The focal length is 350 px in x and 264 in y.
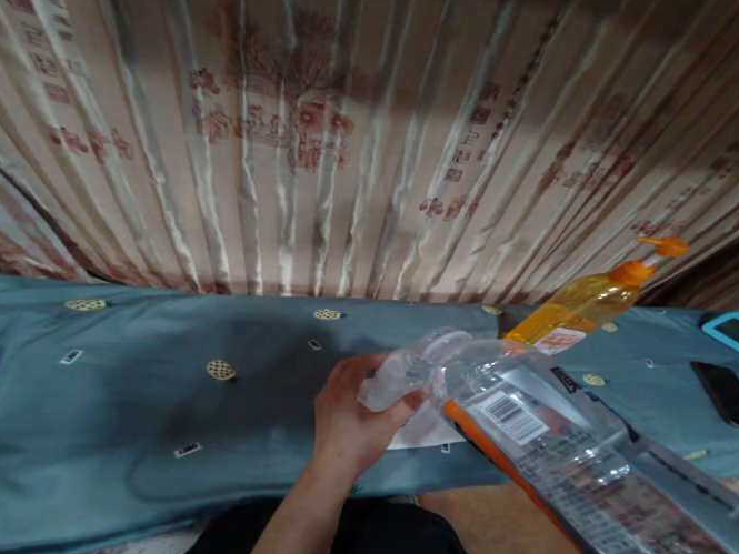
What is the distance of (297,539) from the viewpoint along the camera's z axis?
0.646 ft

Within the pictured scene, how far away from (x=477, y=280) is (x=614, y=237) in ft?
1.239

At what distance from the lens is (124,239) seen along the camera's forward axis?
73.6 cm

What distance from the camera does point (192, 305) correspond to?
490mm

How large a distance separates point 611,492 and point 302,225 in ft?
2.248

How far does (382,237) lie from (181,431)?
1.826 ft

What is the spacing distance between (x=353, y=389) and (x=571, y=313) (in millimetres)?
353

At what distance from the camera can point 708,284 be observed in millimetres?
1038

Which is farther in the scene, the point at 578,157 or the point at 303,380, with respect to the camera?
the point at 578,157

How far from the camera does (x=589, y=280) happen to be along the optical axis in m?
0.462

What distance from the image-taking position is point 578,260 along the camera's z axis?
38.07 inches

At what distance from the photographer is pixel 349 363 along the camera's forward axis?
299 mm

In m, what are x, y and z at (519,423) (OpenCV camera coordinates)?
(0.078, 0.100, 0.165)

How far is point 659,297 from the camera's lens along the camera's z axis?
1.194 m

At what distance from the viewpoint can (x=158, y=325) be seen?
0.453 m

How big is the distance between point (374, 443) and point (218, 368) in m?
0.257

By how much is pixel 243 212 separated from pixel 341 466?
23.67 inches

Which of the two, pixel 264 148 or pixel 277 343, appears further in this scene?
pixel 264 148

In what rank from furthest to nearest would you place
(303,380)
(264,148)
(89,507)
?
(264,148), (303,380), (89,507)

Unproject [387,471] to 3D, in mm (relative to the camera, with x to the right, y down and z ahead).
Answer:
(19, 276, 334)

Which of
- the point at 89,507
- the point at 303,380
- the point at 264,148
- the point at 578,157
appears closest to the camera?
the point at 89,507

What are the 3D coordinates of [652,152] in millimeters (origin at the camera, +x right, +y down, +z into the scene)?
(536, -300, 747)
